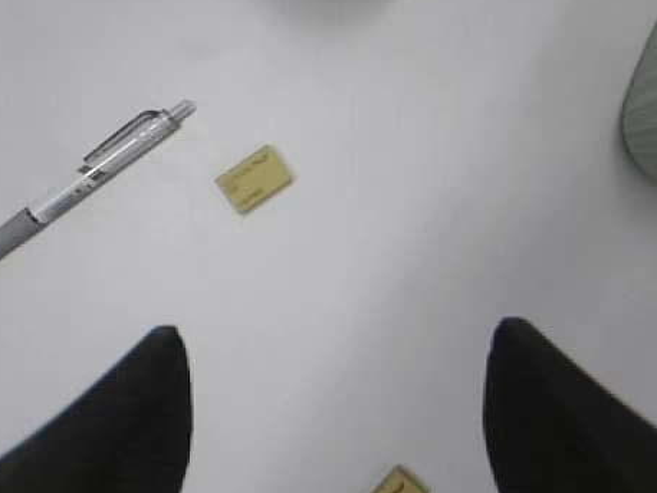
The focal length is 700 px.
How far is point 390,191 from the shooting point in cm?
35.7

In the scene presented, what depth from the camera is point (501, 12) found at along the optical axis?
349 mm

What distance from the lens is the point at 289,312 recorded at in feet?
1.188

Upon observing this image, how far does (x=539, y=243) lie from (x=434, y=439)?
115 millimetres

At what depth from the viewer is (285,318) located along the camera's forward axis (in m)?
0.362

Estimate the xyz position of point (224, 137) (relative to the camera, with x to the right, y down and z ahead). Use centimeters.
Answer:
(-5.2, -5.5, 35.4)

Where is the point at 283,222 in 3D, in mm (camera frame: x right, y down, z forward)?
(-23, -12, 358)

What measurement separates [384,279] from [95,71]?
17.7 centimetres

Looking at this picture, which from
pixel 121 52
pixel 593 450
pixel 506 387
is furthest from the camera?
pixel 121 52

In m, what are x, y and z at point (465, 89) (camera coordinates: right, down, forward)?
(0.069, -0.079, 0.352)

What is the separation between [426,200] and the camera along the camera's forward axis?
0.357 m

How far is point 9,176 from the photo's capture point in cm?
35.6

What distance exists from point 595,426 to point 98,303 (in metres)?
0.314

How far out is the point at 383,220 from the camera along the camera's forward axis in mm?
358

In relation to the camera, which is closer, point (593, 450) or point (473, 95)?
point (593, 450)

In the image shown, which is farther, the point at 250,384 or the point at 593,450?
the point at 250,384

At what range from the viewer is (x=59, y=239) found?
1.179 feet

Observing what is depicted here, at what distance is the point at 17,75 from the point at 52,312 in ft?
0.389

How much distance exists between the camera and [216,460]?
368mm

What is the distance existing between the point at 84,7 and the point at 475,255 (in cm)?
23.0

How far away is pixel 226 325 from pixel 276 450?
0.070 meters

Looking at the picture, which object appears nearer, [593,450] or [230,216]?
[593,450]

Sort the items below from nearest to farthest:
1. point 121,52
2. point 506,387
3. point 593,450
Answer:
point 593,450
point 506,387
point 121,52
